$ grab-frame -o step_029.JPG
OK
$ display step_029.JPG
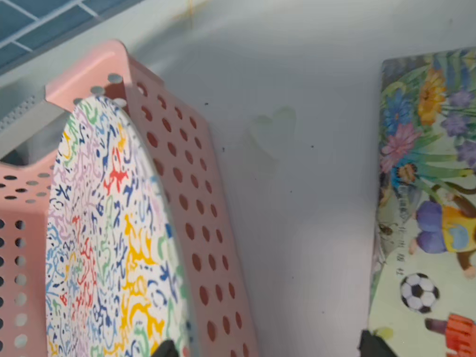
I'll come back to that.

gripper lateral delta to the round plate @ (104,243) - left by 8.7 centimetres
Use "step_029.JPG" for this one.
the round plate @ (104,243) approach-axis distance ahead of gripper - 7.4 centimetres
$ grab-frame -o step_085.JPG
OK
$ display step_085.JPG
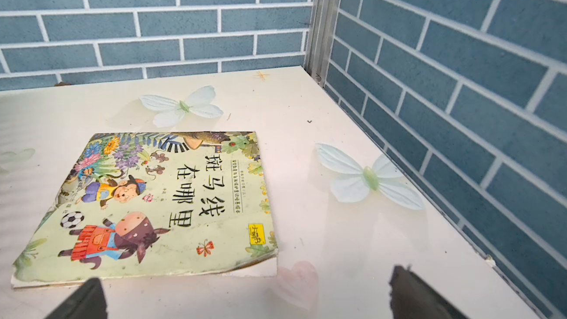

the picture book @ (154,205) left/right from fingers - left by 7.9 centimetres
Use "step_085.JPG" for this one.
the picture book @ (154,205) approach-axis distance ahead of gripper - 13.6 centimetres
